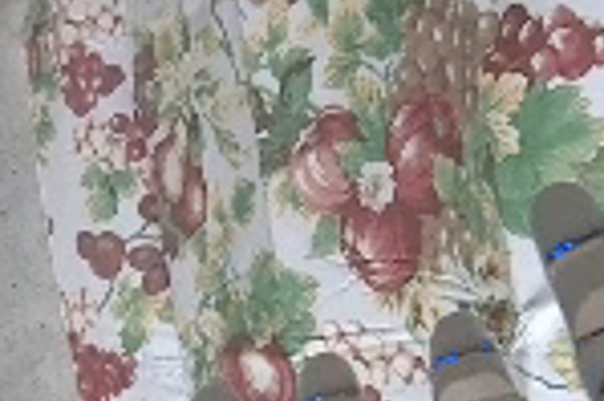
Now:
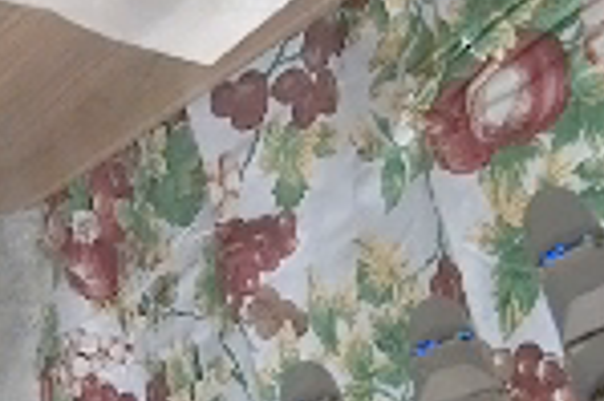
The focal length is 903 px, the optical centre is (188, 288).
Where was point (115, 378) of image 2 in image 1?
[103, 49]
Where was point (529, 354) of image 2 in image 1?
[516, 17]
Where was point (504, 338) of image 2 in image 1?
out of view
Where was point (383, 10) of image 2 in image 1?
out of view
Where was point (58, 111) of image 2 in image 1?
out of view
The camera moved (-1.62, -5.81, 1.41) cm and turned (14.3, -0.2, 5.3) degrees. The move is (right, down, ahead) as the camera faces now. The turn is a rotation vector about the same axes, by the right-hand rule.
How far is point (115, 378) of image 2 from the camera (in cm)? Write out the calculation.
Match in image 1: (103, 49)
Lens distortion: small, but non-square pixels can throw off triangulation
Estimated depth ≈ 78.4 cm
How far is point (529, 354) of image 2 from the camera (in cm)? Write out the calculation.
Match in image 1: (516, 17)
Lens distortion: small, but non-square pixels can throw off triangulation
Estimated depth ≈ 49.1 cm
